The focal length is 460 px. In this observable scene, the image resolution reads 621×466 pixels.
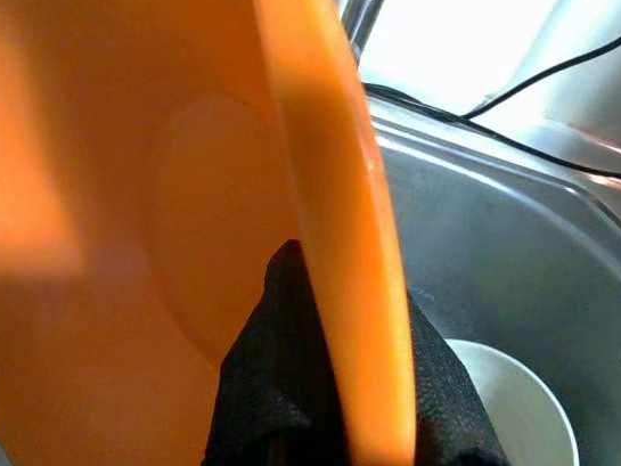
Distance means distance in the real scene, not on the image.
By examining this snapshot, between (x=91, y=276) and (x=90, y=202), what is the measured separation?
3.0 cm

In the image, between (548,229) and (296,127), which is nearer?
(296,127)

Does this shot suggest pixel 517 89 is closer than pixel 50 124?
No

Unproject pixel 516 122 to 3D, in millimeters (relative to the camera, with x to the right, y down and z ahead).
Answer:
(218, -117, 483)

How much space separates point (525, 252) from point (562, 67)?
20.4 centimetres

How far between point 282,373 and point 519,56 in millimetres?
485

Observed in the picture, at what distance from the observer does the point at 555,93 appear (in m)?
0.476

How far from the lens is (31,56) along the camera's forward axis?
0.157 m

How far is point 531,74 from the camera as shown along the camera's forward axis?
18.20 inches

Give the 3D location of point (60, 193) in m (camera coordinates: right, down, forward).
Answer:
(-0.099, -0.016, 0.176)

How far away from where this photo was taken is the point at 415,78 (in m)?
0.456

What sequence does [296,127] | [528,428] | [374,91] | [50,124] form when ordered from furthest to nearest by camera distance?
[374,91] → [528,428] → [50,124] → [296,127]

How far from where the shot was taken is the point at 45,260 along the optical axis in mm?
179

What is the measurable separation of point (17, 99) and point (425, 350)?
0.571 ft

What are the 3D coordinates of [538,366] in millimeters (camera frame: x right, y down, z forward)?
(186, 109, 377)

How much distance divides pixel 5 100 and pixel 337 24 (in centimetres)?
16.2

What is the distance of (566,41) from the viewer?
1.460 ft

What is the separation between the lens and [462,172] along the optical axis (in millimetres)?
400

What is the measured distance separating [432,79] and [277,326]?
44.7 cm

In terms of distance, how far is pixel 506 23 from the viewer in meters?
0.433

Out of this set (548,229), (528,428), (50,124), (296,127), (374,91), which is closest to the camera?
(296,127)

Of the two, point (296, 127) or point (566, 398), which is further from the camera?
point (566, 398)

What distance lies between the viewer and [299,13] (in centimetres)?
5.7
